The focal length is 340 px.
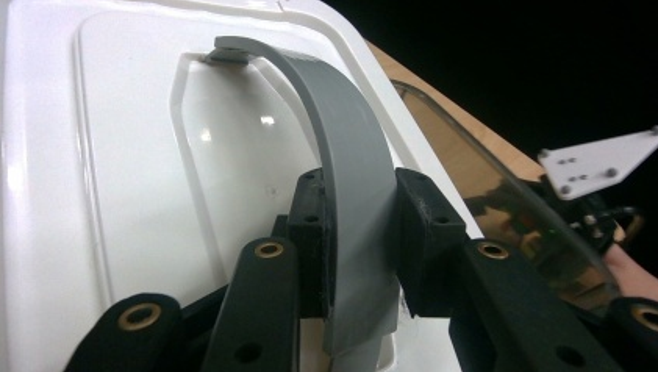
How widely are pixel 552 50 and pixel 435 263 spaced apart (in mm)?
912

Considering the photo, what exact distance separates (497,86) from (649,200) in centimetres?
54.4

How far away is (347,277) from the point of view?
0.261 ft

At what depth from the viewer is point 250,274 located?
64 mm

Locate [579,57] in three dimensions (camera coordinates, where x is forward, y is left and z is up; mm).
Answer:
(759, -565, 292)

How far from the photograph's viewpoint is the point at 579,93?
80.6 centimetres

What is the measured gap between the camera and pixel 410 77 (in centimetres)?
62.2

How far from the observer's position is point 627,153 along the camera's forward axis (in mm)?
254

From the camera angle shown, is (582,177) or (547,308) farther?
(582,177)

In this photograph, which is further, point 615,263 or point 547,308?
point 615,263

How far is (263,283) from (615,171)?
0.29 metres

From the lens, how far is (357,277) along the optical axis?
81mm

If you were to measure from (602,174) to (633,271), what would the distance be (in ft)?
0.40

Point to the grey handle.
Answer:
(354, 186)

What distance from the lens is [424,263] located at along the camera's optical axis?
0.243 feet

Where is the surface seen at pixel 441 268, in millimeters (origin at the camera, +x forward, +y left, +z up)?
(74, -25, -18)

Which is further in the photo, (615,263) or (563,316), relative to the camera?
(615,263)

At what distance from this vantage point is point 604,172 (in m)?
0.25
